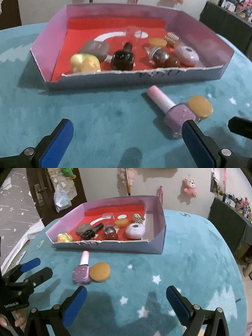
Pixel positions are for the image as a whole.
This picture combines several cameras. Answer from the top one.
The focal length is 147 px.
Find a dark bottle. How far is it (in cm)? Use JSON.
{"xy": [123, 57], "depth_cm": 22.6}
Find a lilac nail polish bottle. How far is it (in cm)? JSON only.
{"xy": [171, 111], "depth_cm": 16.3}
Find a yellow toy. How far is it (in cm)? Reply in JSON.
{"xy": [85, 63], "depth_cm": 16.6}
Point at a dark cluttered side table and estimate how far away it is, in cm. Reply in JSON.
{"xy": [246, 29], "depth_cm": 80.5}
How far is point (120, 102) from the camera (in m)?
0.19
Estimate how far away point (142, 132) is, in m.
0.16
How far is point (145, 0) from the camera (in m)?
1.17
